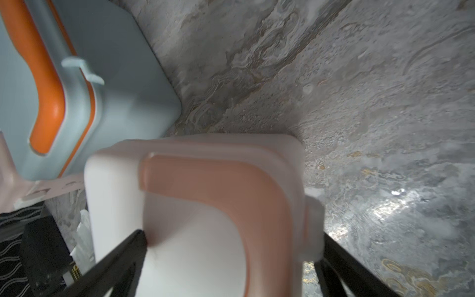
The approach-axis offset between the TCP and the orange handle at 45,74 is 84 mm.
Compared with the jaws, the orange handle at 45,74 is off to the left.
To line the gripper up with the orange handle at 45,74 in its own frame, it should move 156 mm to the left and 75 mm up.
